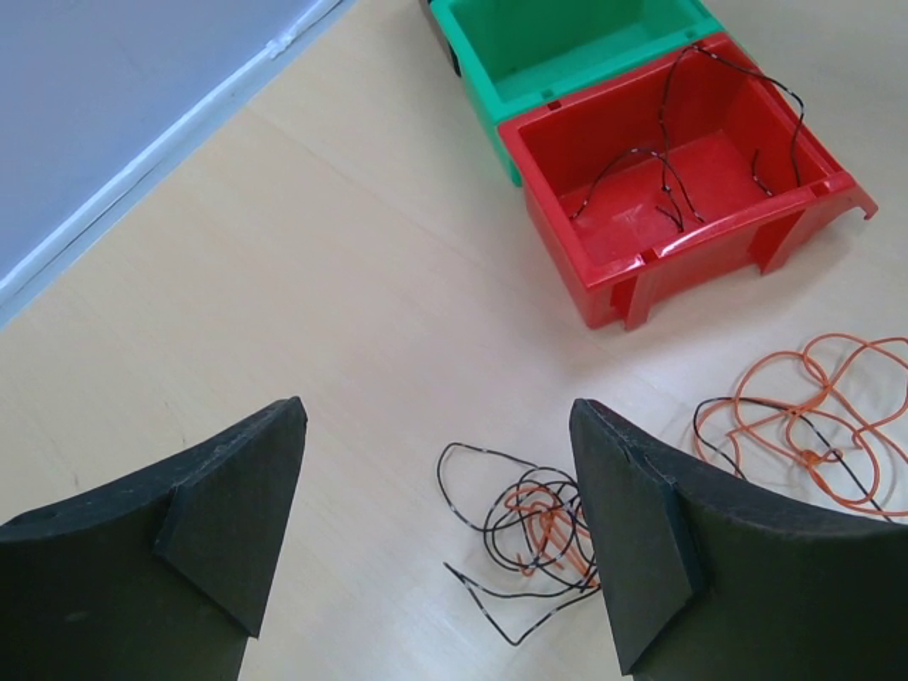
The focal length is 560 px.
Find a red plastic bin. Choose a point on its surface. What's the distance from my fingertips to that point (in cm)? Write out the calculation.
Where the fingertips would meet: pixel (436, 409), depth ≈ 14.9 cm
Red plastic bin: pixel (546, 141), depth ≈ 32.5 cm
Forward = object depth − fingertip depth = 32.5 − 14.9 = 17.6 cm
Right of the fingertips ≈ 5.8 cm
Down from the fingertips ≈ -13.8 cm
Total distance = √(forward² + right² + down²) = √(17.6² + 5.8² + (-13.8)²) = 23.1 cm
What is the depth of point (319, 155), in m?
0.439
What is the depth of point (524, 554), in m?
0.302
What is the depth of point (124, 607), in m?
0.069
